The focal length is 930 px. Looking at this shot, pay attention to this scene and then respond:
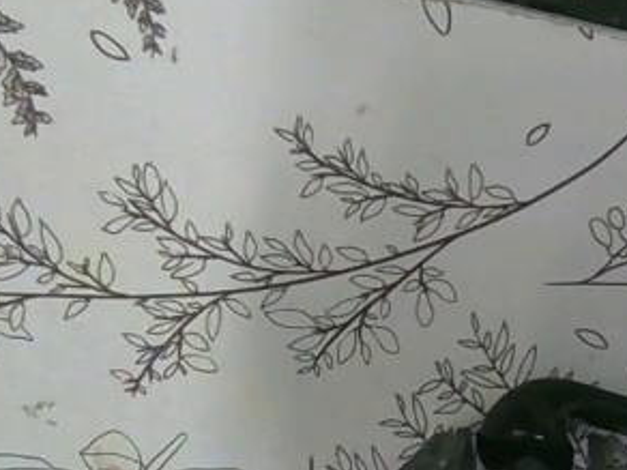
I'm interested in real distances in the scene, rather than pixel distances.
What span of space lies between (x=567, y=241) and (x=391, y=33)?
0.129 feet

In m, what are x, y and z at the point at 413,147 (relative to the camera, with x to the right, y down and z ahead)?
(0.015, -0.012, 0.134)

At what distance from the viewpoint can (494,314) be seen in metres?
0.140

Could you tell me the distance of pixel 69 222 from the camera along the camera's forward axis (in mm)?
141

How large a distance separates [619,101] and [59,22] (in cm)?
7.5

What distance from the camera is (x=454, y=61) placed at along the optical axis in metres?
0.130

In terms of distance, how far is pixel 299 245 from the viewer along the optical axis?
13.9 cm

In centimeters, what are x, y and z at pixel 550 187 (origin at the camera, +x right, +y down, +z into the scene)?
(3.5, -0.7, 13.4)

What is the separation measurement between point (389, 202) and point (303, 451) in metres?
0.044

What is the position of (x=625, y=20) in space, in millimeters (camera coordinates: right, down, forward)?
(44, -31, 127)

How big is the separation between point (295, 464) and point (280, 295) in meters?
0.029

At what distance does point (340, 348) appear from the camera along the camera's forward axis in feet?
0.472

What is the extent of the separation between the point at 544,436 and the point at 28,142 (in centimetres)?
8.5

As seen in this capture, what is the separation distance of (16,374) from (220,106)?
0.051 m

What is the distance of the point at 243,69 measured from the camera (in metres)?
0.133

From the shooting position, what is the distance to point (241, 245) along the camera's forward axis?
0.140 m

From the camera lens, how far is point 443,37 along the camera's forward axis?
0.129 meters

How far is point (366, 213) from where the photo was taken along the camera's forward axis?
0.450 feet
